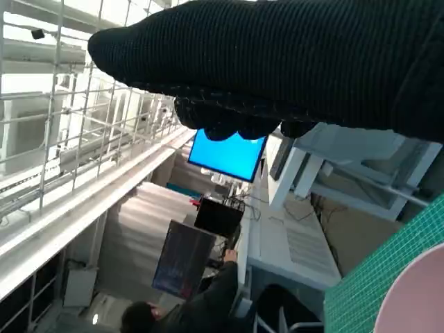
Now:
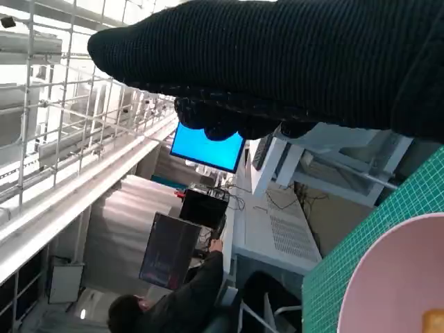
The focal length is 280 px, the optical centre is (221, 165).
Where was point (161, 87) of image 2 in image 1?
on the gripper
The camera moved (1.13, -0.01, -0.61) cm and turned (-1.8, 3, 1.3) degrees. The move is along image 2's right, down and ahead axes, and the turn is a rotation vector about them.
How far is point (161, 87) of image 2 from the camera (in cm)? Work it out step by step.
In image 1: it moves with the camera, so can't triangulate
Depth by eye ≈ 8.0 cm
